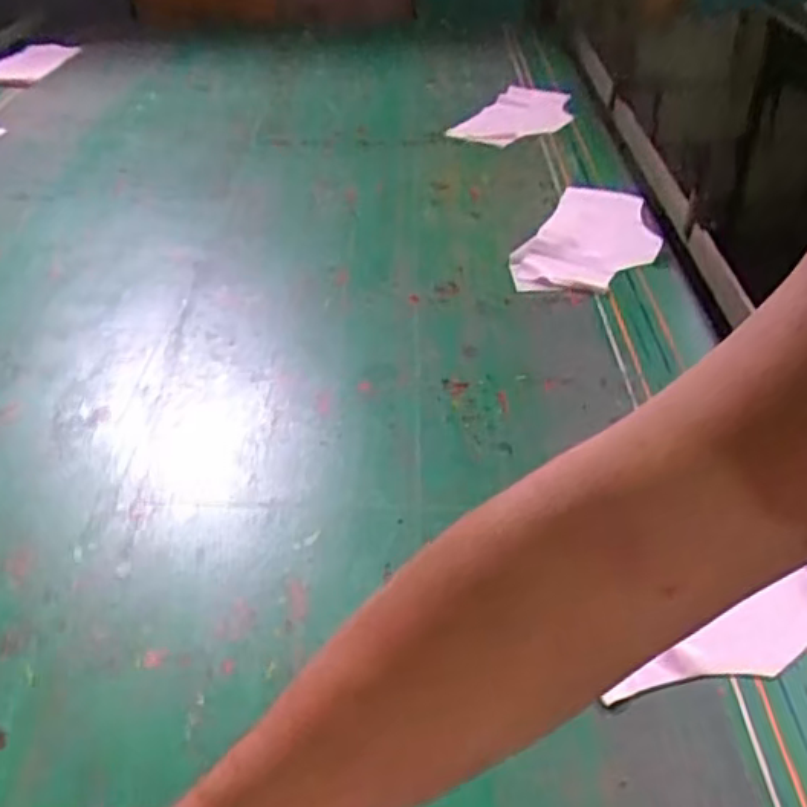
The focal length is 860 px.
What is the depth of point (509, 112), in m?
1.490
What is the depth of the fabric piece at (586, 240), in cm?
111.2
